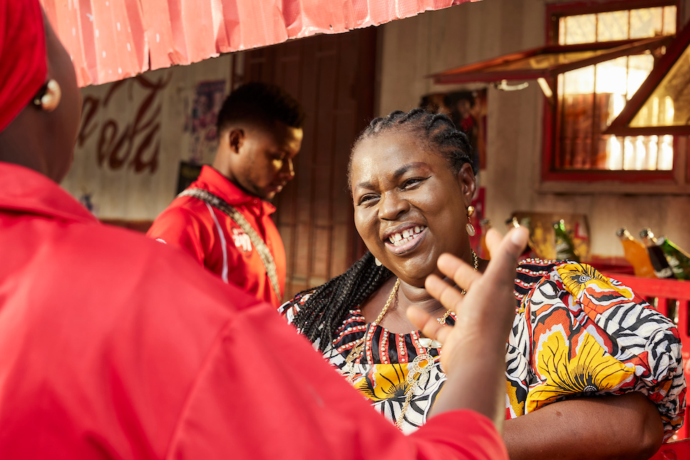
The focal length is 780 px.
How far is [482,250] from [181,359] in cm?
426

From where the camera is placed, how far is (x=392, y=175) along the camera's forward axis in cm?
209

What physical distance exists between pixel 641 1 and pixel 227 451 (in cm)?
499

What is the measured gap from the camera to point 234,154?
12.8 ft

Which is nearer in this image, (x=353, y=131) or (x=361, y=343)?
(x=361, y=343)

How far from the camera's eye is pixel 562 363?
5.69 ft

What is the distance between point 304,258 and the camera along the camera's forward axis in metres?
6.69

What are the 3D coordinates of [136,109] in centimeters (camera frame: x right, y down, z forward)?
(-213, -123, 796)

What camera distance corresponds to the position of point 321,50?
645 cm

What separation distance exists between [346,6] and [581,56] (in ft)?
7.00

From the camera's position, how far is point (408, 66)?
6.10 m

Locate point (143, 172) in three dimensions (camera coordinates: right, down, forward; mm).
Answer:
(-2042, -578, 7900)

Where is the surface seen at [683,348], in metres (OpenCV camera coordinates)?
(1.21, 0.43, 2.85)

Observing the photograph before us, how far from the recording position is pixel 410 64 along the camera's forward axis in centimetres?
609

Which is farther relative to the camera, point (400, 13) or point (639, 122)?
point (639, 122)

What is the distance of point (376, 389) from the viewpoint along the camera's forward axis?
6.43ft

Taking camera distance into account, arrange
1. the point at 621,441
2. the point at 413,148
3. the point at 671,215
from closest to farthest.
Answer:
1. the point at 621,441
2. the point at 413,148
3. the point at 671,215

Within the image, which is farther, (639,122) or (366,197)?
(639,122)

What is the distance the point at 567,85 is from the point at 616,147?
0.54m

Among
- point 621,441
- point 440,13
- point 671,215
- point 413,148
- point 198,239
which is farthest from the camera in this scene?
point 440,13

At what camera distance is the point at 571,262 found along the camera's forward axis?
6.67 feet

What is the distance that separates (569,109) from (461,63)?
93 centimetres

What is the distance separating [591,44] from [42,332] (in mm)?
4284
